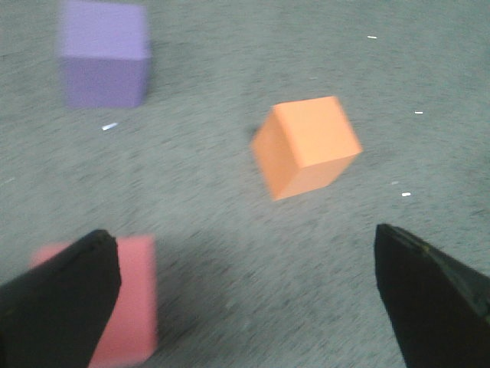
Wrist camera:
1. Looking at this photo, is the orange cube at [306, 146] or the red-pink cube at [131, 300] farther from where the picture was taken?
The orange cube, it's more distant.
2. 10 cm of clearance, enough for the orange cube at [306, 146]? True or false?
True
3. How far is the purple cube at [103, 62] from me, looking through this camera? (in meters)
That's 0.284 m.
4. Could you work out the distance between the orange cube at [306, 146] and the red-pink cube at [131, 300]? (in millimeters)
166 mm
